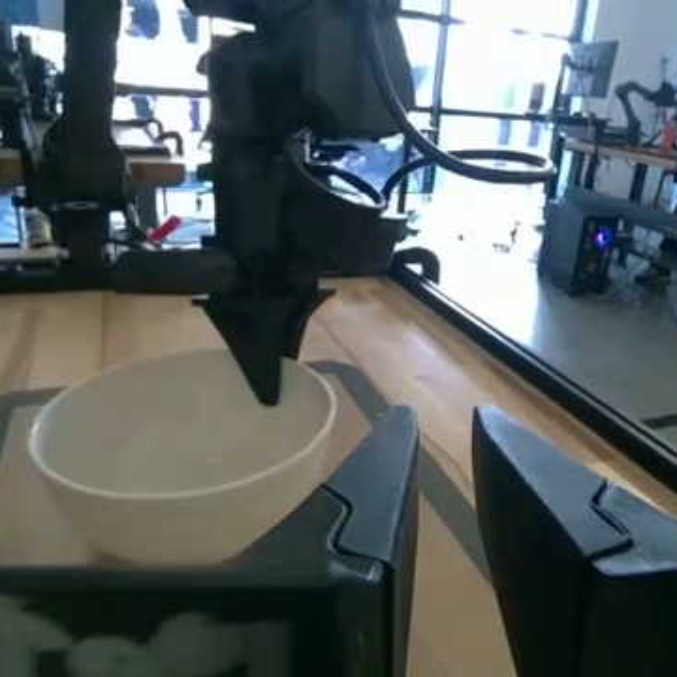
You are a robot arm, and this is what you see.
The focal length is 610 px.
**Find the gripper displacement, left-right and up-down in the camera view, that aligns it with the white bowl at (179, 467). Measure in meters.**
0.143 left; 0.149 down

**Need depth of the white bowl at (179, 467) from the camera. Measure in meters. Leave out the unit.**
0.365

